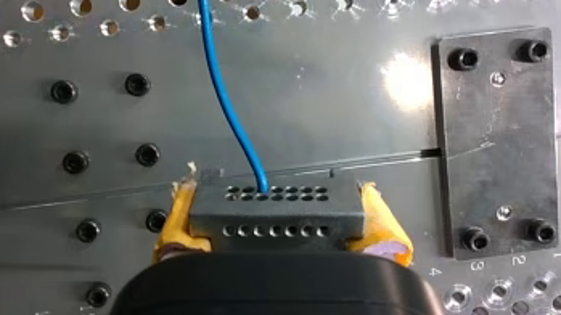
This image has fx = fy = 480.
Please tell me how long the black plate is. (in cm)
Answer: 9.9
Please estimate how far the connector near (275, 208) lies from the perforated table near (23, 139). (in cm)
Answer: 14.3
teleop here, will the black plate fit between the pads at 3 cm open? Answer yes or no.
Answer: No.
